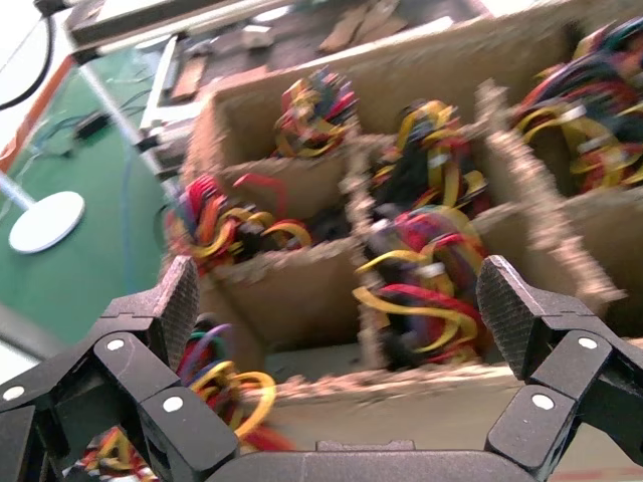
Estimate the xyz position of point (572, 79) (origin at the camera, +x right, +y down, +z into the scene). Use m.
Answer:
(0.146, -0.094, 0.259)

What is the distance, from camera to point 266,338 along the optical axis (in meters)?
0.30

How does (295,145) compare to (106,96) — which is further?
(106,96)

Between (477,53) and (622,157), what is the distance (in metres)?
0.14

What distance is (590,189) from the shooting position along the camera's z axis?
25.1 centimetres

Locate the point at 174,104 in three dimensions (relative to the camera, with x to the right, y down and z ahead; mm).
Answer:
(-417, -385, 1227)

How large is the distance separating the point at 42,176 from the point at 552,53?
2070 mm

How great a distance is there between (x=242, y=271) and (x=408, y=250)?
0.10 m

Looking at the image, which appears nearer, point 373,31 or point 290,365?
point 290,365

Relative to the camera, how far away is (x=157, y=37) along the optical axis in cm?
91.1

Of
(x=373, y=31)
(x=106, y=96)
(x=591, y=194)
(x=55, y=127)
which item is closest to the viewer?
(x=591, y=194)

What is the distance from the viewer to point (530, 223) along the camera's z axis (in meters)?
0.22

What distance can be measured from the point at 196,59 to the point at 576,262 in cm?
153.2

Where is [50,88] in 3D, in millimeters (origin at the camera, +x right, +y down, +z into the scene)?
(-1478, -831, 2333)

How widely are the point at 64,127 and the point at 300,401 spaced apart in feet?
7.70

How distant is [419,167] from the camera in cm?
25.5

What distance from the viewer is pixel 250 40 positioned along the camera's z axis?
4.719 feet

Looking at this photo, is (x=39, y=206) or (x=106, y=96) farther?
(x=39, y=206)

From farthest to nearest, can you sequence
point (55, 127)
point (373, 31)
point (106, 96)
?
point (55, 127)
point (373, 31)
point (106, 96)

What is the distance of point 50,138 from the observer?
2045 millimetres

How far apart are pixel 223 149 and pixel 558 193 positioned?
9.21 inches

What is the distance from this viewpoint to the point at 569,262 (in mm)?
197

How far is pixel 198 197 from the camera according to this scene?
0.22m
